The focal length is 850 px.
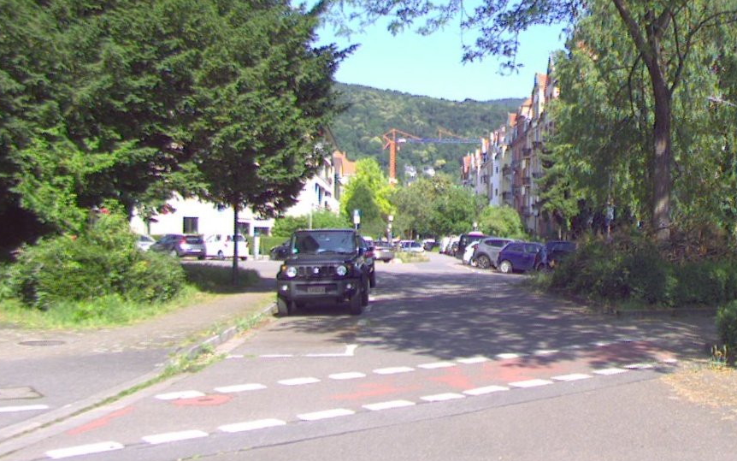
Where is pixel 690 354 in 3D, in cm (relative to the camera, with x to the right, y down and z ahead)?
(399, 149, 1008)

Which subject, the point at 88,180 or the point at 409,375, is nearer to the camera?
the point at 409,375

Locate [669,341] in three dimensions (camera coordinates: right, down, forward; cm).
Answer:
(418, 149, 1134)

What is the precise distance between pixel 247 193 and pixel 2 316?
21.6 ft

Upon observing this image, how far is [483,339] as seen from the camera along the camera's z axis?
12089 millimetres

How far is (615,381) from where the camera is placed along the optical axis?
8479mm

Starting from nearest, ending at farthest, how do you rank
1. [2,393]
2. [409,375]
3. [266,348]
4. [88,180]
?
[2,393] → [409,375] → [266,348] → [88,180]

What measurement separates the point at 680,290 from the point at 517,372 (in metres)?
7.42

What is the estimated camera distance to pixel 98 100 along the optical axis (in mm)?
16719

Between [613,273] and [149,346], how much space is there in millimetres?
8646

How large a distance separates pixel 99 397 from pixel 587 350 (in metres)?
5.80

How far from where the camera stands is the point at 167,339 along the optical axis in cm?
1173

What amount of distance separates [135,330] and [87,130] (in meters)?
6.73

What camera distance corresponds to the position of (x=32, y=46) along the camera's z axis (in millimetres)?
16867

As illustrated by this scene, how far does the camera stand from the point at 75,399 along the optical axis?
821 centimetres

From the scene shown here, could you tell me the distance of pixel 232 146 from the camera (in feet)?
58.5

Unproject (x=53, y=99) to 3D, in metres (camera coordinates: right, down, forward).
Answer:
(-5.71, -2.32, 16.77)

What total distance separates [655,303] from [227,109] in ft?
30.1

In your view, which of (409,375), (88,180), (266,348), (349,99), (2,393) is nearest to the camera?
(2,393)

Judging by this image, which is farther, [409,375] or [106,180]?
[106,180]

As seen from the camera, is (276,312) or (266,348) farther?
(276,312)

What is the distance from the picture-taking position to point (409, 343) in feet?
38.6

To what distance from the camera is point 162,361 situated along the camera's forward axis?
10226 mm
